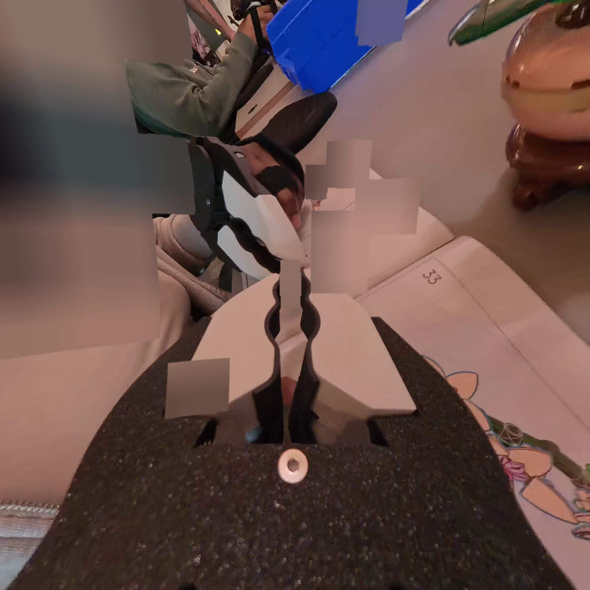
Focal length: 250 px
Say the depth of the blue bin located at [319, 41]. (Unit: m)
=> 0.37 m
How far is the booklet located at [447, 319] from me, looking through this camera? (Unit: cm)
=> 14 cm
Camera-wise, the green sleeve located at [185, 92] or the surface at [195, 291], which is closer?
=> the surface at [195, 291]
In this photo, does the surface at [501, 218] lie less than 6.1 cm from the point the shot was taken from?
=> no
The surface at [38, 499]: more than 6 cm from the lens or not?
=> yes
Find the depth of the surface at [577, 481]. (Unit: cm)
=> 9 cm
